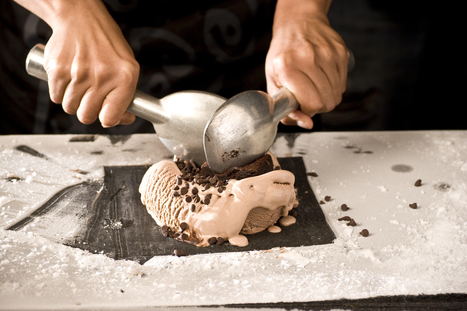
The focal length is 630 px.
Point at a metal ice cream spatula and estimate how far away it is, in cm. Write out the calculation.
Location: (161, 113)
Endpoints: (27, 58), (203, 129)
Apparent size = sqrt((203 - 27)**2 + (129 - 58)**2) = 190 px
Actual size ~ 19.6 cm
Distance = focal length * actual size / apparent size = 630 * 19.6 / 190 = 65.0 cm
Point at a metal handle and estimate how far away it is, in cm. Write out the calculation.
Location: (135, 106)
Endpoints: (27, 58), (168, 116)
Apparent size = sqrt((168 - 27)**2 + (116 - 58)**2) = 152 px
Actual size ~ 15.8 cm
Distance = focal length * actual size / apparent size = 630 * 15.8 / 152 = 65.5 cm
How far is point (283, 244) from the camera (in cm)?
61.9
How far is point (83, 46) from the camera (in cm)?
63.8
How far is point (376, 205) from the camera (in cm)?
68.3
